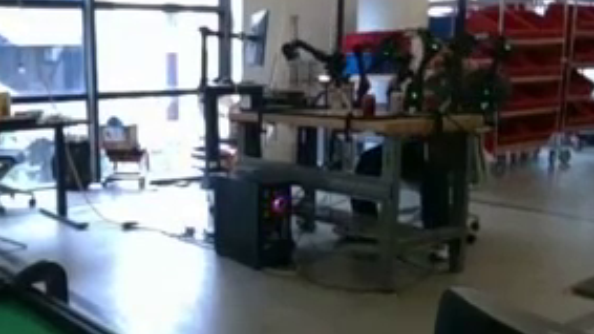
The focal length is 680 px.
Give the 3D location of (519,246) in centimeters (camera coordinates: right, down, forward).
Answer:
(116.4, 43.9, 394.6)

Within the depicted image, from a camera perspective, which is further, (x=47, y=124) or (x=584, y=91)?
(x=584, y=91)

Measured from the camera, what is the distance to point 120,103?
4920 millimetres

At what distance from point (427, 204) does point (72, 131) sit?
249.5 cm

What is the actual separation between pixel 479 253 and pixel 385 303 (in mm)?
982

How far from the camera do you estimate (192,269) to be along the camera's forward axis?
3356 millimetres

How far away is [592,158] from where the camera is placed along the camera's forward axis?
6035 mm

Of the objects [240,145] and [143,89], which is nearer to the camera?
[240,145]

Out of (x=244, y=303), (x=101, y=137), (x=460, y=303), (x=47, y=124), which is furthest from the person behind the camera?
(x=101, y=137)

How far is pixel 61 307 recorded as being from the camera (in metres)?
0.692

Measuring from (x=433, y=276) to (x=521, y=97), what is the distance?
1752 millimetres

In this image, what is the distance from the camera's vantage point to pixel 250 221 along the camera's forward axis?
350.0 cm

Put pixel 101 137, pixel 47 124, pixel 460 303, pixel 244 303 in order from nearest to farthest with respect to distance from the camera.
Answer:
pixel 460 303 < pixel 244 303 < pixel 47 124 < pixel 101 137

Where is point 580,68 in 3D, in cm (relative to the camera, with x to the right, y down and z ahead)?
(180.8, -63.2, 496.1)

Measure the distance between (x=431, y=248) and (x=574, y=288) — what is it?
0.700 metres

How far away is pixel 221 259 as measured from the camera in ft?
11.736

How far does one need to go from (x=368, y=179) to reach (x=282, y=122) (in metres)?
0.497

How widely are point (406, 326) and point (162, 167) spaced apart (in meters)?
2.795

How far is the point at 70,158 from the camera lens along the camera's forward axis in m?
4.624

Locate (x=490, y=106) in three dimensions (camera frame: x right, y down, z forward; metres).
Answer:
(0.903, -0.286, 3.567)

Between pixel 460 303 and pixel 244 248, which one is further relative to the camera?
pixel 244 248

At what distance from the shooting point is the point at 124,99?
194.30 inches

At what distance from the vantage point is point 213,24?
17.241 feet
